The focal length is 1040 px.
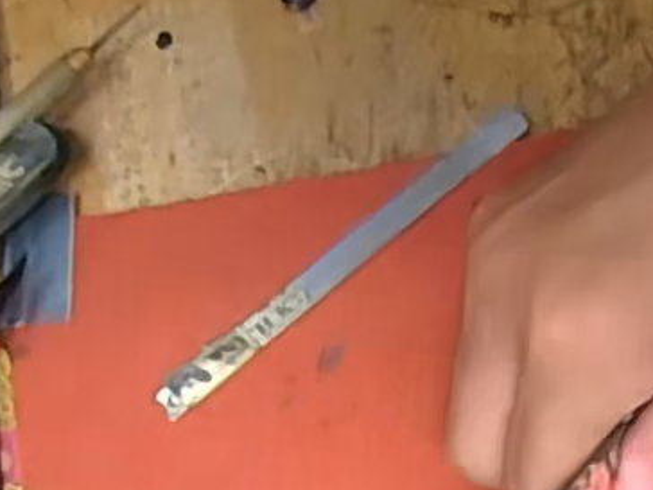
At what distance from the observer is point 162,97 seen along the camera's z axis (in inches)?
12.45

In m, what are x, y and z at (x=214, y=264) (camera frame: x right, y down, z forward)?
(-0.030, 0.006, 0.292)

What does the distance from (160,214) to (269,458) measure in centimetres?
7.7

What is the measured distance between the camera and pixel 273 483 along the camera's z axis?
0.875 ft

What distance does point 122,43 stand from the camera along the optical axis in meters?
0.323

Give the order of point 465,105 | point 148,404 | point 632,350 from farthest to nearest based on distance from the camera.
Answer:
point 465,105 > point 148,404 > point 632,350

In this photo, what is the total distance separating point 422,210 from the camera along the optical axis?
0.290 m

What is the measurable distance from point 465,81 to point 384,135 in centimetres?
2.9

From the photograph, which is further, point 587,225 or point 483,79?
point 483,79

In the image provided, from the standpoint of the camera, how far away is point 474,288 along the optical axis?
0.220 meters

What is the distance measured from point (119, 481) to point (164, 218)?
0.245ft

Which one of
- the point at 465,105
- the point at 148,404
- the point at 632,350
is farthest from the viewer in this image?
the point at 465,105

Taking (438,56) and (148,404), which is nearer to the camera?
(148,404)

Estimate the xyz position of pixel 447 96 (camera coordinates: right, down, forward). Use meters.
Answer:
(0.036, -0.043, 0.309)

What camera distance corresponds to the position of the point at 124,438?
0.895 feet

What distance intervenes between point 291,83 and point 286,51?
11 millimetres

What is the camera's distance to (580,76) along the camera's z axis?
12.19 inches

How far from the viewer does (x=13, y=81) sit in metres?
0.320

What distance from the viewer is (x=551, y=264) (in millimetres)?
200

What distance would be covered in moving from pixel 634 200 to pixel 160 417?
13.8 centimetres

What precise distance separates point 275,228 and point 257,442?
0.198 ft

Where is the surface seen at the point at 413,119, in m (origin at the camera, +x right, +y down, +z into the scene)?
(0.026, -0.036, 0.307)
